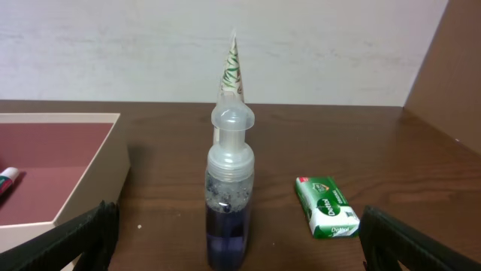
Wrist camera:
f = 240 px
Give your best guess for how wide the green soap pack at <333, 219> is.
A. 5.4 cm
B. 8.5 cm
A.
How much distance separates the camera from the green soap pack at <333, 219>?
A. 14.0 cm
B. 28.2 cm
B.
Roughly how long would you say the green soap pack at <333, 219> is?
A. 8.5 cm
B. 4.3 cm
A.
